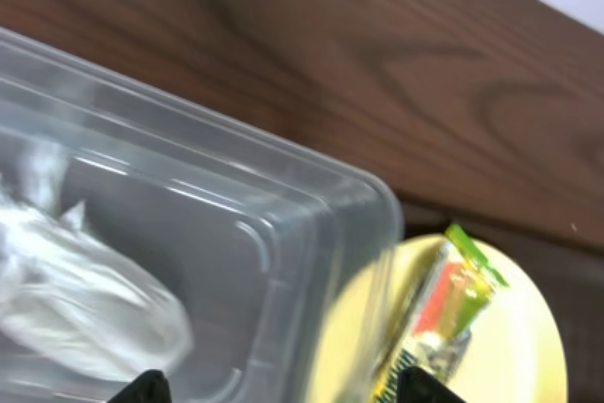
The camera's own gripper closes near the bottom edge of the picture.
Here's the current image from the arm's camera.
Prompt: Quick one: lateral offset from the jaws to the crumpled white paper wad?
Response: left 97 mm

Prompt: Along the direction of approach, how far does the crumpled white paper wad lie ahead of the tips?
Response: 105 mm

